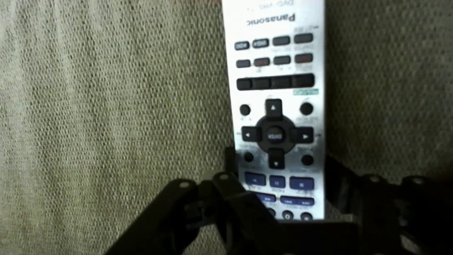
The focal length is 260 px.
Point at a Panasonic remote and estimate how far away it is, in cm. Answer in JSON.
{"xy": [276, 110], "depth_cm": 13.7}
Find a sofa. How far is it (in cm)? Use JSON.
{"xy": [123, 113], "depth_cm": 18.8}
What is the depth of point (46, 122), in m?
0.210
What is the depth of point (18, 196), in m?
0.235
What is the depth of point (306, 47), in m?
0.125
